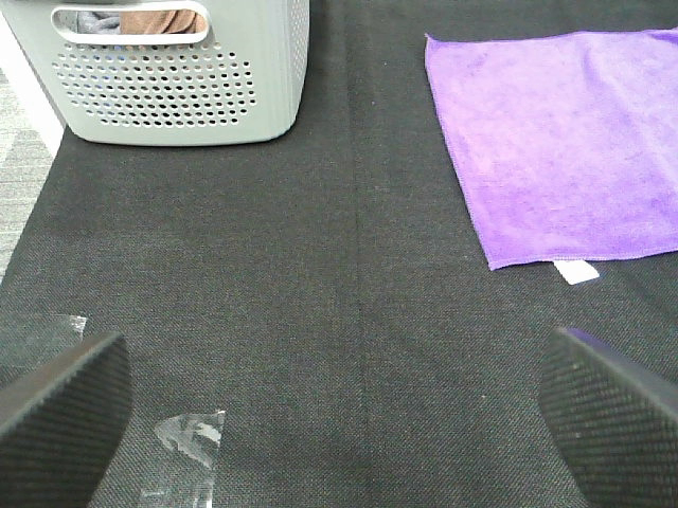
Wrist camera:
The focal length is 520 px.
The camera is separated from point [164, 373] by 0.327 metres.
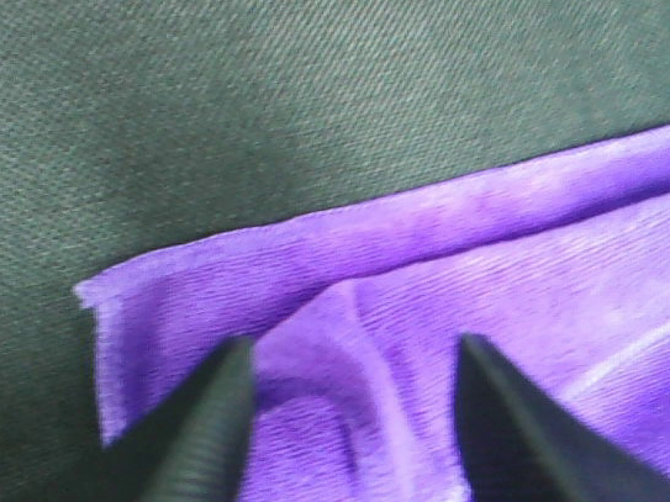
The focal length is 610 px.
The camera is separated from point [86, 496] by 0.069 metres.
